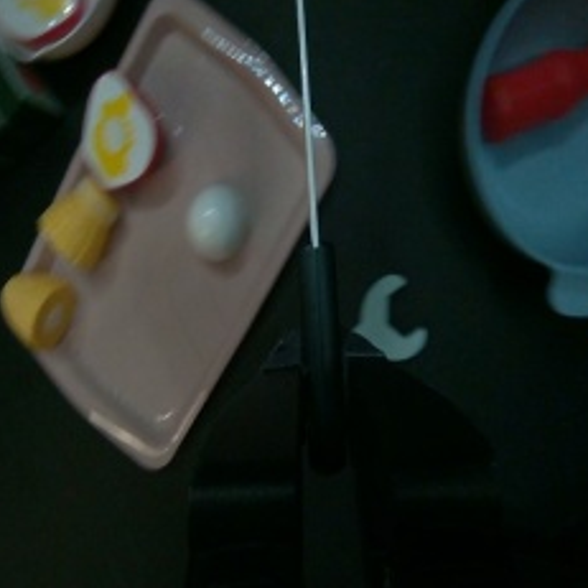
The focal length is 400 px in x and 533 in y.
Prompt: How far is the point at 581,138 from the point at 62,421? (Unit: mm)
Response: 462mm

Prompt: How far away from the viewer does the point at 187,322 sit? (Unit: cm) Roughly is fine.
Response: It's 35cm away.

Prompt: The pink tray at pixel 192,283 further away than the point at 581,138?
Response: Yes.

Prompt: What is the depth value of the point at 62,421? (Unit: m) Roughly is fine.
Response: 0.38m, roughly.

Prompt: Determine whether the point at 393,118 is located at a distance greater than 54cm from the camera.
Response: No.

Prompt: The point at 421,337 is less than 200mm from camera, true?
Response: No.

